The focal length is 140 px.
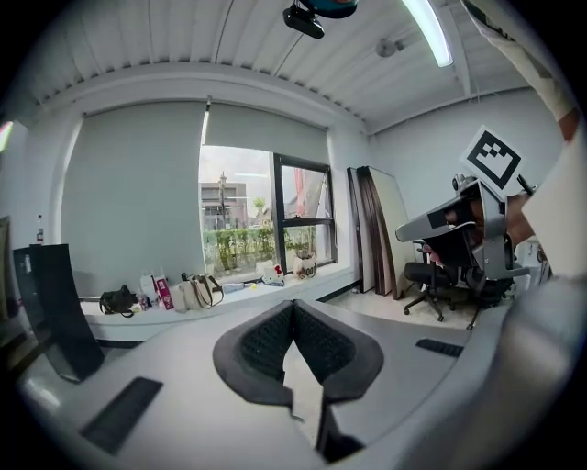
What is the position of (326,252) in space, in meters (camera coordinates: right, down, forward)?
(0.538, 0.314, 2.130)

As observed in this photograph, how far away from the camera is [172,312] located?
85.2 centimetres

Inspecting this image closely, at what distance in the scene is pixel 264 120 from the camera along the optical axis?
1435 millimetres

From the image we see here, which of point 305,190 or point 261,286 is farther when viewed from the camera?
point 305,190

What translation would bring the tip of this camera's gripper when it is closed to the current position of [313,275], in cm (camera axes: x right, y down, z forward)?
(23.2, 45.1, 146.7)

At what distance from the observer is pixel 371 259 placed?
1849 millimetres

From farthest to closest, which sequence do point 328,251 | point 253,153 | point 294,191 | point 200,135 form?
point 328,251 → point 294,191 → point 253,153 → point 200,135

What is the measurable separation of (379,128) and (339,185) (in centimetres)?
151.0

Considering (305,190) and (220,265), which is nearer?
(220,265)

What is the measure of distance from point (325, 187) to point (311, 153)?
54.9 centimetres

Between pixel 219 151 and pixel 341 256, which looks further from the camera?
pixel 341 256

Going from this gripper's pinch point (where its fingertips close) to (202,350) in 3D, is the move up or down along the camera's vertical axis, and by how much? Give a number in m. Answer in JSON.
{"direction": "down", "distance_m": 0.906}

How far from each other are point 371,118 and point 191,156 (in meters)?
2.939

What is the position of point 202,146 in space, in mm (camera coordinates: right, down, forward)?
(-936, -898, 1149)

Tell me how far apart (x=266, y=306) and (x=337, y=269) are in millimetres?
1051

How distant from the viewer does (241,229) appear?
148.3 cm

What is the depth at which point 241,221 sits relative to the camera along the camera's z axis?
147.8 cm

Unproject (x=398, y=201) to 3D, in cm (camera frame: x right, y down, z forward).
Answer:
(174.8, -52.2, 194.2)

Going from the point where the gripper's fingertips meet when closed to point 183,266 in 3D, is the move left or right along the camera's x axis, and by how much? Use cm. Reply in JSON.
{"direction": "left", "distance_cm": 105.0}

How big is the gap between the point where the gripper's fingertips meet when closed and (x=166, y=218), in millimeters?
1490

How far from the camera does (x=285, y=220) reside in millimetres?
1694

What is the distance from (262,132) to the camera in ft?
4.721

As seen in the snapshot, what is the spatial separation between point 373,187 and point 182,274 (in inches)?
90.77

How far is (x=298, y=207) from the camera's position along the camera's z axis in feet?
6.011

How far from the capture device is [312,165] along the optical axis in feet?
6.115

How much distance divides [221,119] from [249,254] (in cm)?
158.0

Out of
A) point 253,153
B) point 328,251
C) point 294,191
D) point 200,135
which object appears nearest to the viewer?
point 200,135
